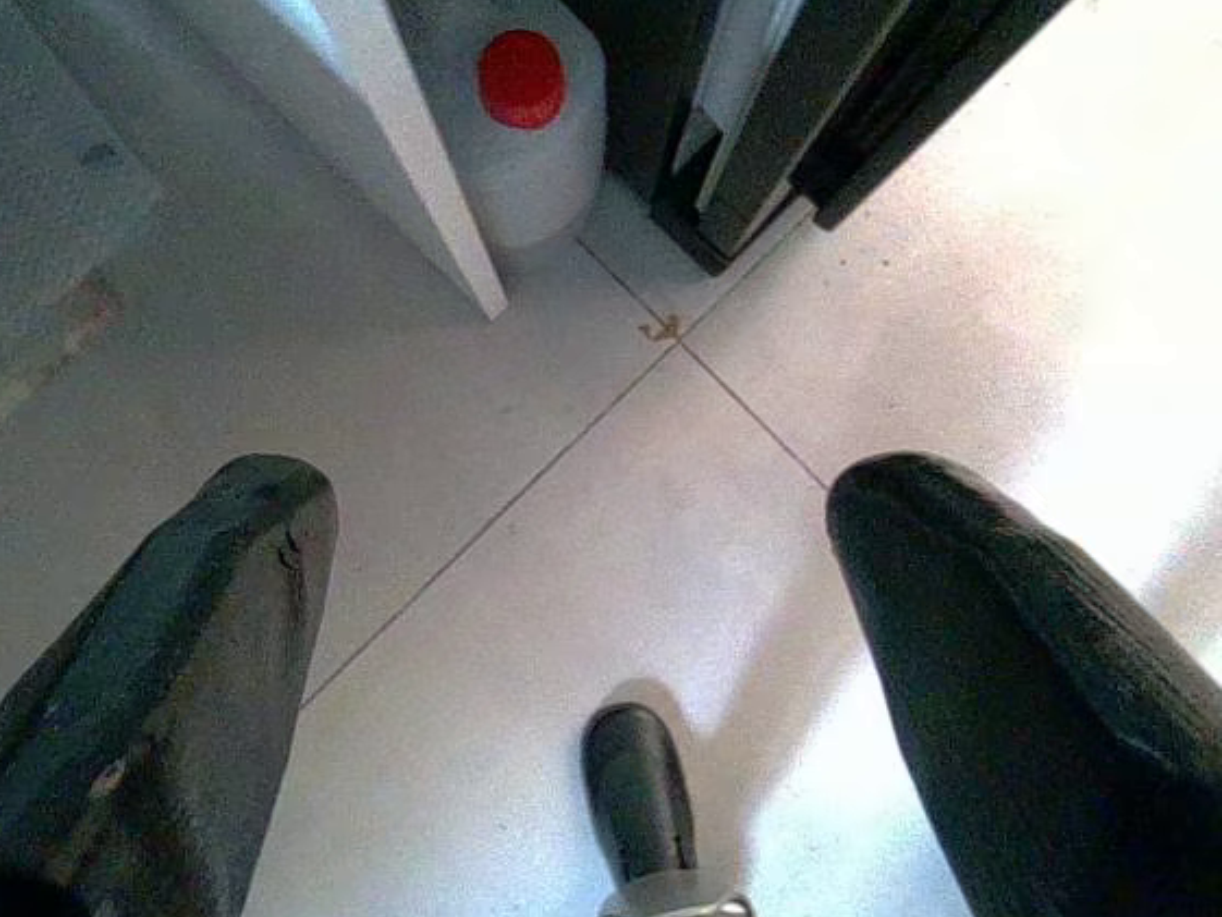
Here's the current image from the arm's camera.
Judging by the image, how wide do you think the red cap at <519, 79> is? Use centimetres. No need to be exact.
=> roughly 4 centimetres
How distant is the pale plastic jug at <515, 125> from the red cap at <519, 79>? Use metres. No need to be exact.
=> roughly 0.02 metres
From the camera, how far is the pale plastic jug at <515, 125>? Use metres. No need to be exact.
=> roughly 0.44 metres
